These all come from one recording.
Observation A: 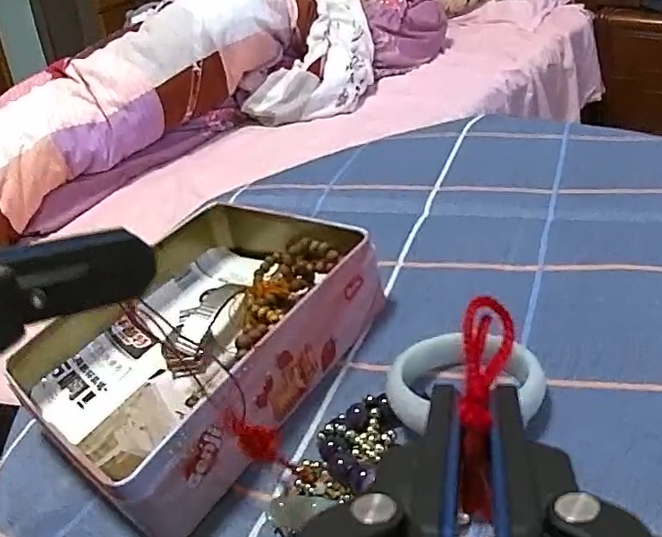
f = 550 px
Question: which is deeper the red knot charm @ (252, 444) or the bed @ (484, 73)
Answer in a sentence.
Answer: For the red knot charm @ (252, 444) versus the bed @ (484, 73), the deeper object is the bed.

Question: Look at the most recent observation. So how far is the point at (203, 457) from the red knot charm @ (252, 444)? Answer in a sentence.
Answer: Measured point to point, the point at (203, 457) and the red knot charm @ (252, 444) are 1.1 inches apart.

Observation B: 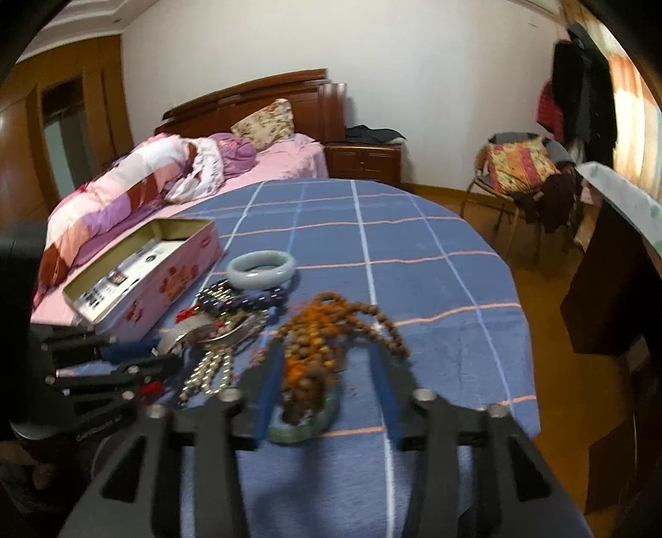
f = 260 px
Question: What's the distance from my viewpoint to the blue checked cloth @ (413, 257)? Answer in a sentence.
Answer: Seen from the camera, the blue checked cloth @ (413, 257) lies at a depth of 10.5 inches.

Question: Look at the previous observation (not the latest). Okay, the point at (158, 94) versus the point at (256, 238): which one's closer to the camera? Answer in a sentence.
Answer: Between the point at (256, 238) and the point at (158, 94), the nearer to the camera turns out to be the point at (256, 238).

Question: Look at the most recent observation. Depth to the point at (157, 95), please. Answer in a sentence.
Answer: Looking through the camera, the point at (157, 95) is about 68.5 inches away.

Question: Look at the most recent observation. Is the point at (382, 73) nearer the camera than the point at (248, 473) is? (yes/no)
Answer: No

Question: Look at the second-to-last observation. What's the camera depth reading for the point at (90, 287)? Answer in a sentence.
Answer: The camera is separated from the point at (90, 287) by 5.5 inches.

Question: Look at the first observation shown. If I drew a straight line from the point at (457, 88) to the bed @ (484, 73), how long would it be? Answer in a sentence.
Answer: Taking depth into account, the point at (457, 88) and the bed @ (484, 73) are 3.7 inches apart.

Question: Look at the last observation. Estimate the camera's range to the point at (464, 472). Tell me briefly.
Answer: The depth of the point at (464, 472) is 3.8 inches.

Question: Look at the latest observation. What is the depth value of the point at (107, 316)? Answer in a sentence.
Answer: The z-distance from the camera to the point at (107, 316) is 6.3 inches.

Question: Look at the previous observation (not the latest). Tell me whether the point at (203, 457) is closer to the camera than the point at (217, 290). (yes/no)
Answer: Yes

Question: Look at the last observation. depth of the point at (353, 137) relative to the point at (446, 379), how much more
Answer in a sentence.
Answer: Measured from the camera, the point at (353, 137) sits behind the point at (446, 379) by 56.6 inches.

